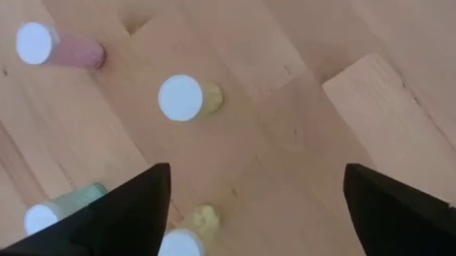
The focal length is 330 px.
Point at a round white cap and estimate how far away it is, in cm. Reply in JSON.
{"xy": [37, 39], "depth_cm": 20.1}
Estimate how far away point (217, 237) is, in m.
0.251
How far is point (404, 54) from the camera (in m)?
0.216
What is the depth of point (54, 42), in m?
0.202
